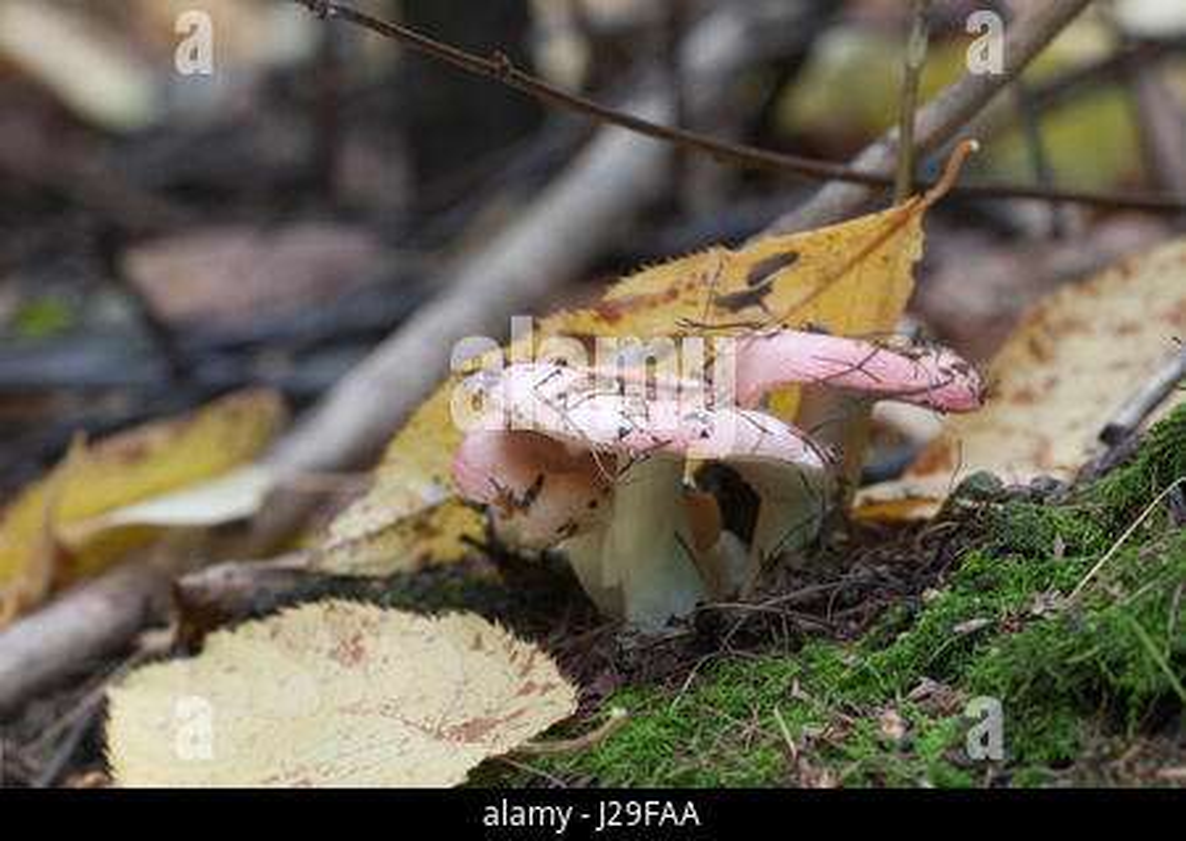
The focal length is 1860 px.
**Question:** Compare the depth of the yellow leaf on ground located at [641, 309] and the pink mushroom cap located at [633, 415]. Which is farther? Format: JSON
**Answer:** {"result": "yellow leaf on ground"}

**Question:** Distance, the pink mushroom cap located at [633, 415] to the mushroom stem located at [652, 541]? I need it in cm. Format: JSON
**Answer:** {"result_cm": 3.6}

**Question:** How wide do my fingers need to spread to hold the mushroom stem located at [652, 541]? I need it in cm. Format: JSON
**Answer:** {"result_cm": 1.3}

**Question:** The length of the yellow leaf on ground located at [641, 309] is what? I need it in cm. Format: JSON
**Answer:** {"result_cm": 12.7}

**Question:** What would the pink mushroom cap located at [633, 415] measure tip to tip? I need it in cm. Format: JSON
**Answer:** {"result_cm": 4.9}

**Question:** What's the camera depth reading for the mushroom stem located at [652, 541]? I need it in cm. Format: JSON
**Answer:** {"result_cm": 28.2}

